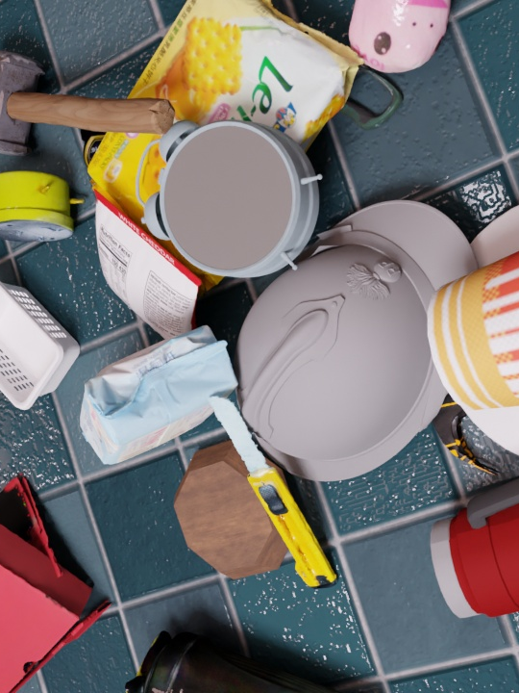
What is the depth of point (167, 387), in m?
0.70
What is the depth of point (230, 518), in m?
0.79
